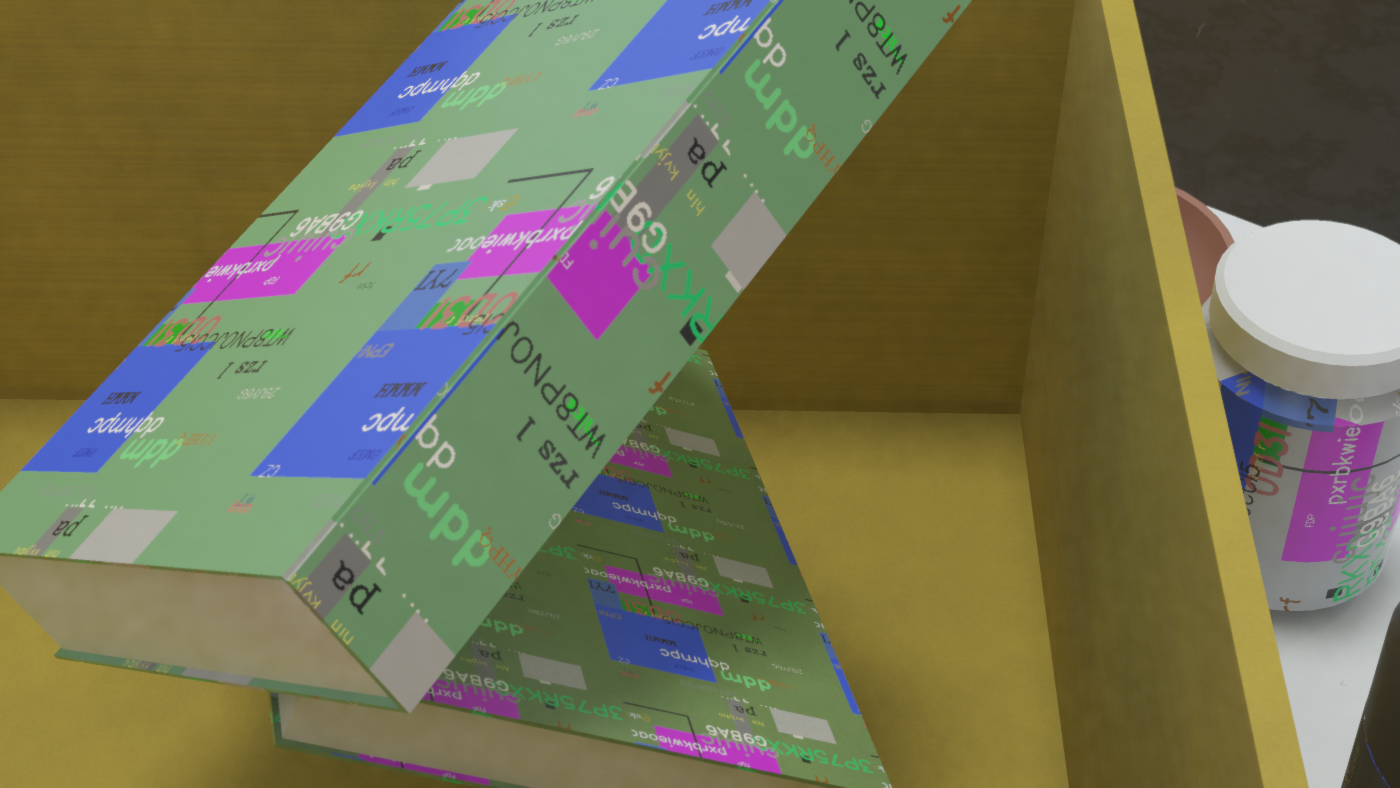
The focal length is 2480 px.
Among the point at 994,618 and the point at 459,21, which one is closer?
the point at 459,21

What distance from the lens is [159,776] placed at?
0.629 metres

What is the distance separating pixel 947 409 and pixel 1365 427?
0.467 feet

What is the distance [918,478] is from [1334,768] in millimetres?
145

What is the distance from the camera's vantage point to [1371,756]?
1.620 feet

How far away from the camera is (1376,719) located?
49.0 centimetres

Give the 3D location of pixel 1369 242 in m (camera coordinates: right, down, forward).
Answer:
(0.176, -0.040, 0.651)

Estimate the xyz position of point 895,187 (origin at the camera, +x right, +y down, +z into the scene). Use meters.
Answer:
(0.054, -0.057, 0.680)

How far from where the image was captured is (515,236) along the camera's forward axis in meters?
0.465

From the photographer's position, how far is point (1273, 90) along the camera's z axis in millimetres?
2379

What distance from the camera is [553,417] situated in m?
0.445

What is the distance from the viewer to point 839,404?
28.86 inches

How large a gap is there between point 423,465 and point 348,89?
25.4cm

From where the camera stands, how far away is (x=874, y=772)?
0.511m

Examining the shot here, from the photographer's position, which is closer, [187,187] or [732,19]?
[732,19]

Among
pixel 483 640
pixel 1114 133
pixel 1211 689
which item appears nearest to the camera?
pixel 1211 689

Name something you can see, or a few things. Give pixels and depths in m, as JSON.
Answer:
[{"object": "jar", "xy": [1312, 402], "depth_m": 0.628}]

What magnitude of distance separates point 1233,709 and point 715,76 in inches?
5.97
